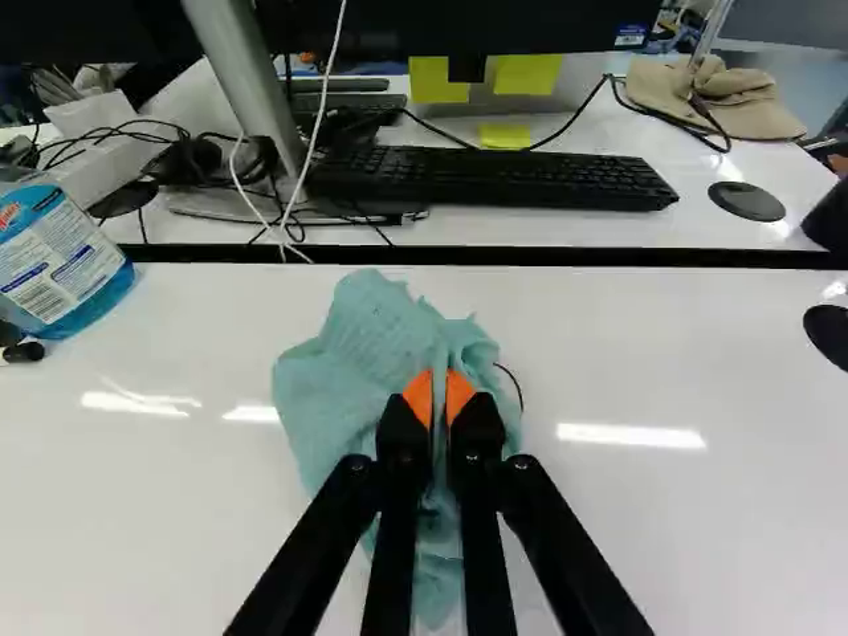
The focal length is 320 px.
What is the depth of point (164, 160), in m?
0.413
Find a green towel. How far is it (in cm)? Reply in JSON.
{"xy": [351, 353], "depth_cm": 19.6}
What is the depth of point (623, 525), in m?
0.194
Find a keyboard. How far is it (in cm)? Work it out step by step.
Pixel: (498, 178)
Opposite edges: (311, 169), (669, 185)
Size in the image = √((669 − 311)² + (185 − 169)²) = 358 px
True size ≈ 43.4 cm
Depth = focal length × true size / size in the image = 320 × 43.4 / 358 = 38.8 cm
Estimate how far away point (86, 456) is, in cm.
22.4
